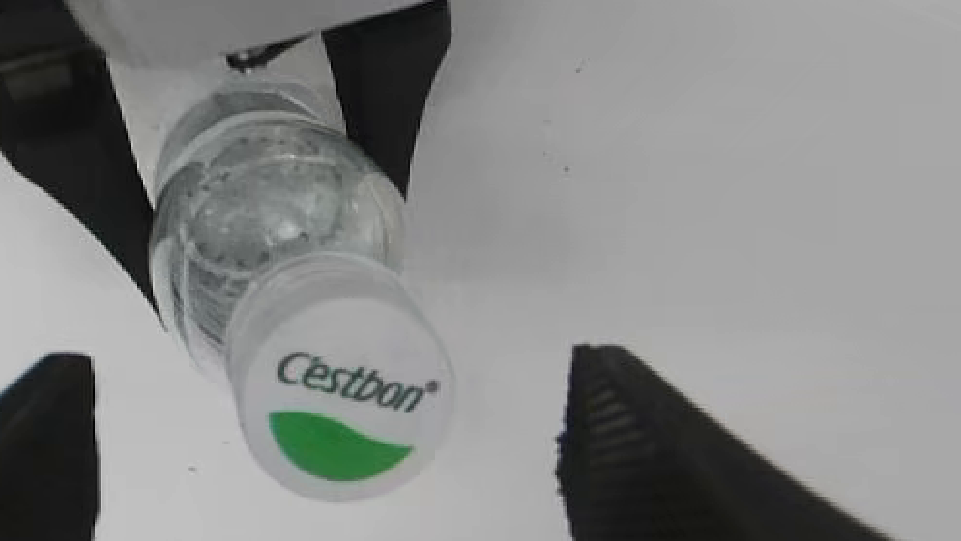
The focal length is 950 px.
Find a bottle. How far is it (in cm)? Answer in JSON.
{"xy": [327, 412], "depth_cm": 13.3}
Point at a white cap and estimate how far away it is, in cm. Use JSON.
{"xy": [339, 373], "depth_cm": 13.2}
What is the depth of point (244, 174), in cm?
18.5
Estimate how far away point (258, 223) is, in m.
0.178
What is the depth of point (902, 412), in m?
0.361
